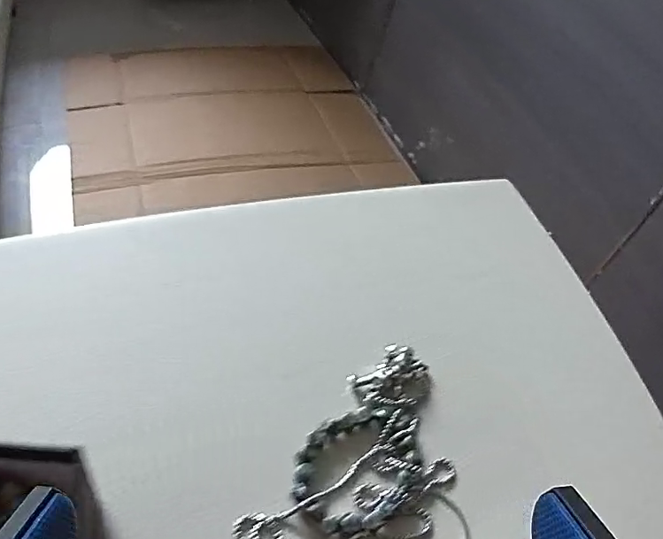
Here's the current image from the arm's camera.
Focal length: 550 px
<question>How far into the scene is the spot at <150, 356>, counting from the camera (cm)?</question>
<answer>Approx. 25.1 cm</answer>
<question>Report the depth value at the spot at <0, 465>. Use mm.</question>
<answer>Approx. 159 mm</answer>
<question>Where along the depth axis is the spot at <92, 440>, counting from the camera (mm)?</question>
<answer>Approx. 217 mm</answer>
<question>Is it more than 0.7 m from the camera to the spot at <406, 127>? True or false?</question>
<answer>True</answer>
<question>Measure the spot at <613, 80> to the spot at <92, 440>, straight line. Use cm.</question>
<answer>Approx. 74.9 cm</answer>
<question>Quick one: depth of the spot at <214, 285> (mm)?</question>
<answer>Approx. 287 mm</answer>
